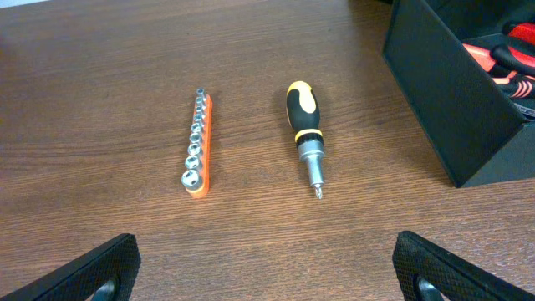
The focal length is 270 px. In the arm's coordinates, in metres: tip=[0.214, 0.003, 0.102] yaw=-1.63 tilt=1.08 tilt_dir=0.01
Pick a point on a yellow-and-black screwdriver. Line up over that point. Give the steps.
Yellow-and-black screwdriver: at (302, 104)
Going straight down, the gripper lands at: (287, 294)
Offset right in the picture ≈ 0.021 m
Offset up in the picture ≈ 0.152 m
Picture right, in the arm's axes = (cos(yaw), sin(yaw)) = (cos(-1.63), sin(-1.63)) = (-0.059, -0.998)
Picture up, in the arm's axes = (-sin(yaw), cos(yaw)) = (0.998, -0.059)
Move = offset right · picture right + offset up · picture up = 0.021 · (-0.059, -0.998) + 0.152 · (0.998, -0.059) = (0.150, -0.030) m
Goal = tip + move = (0.214, 0.003) + (0.150, -0.030) = (0.364, -0.027) m
Length of the move = √(0.150² + (-0.030)²) = 0.153 m
Already lined up (within 0.02 m)? 0.153 ≥ 0.02, so no
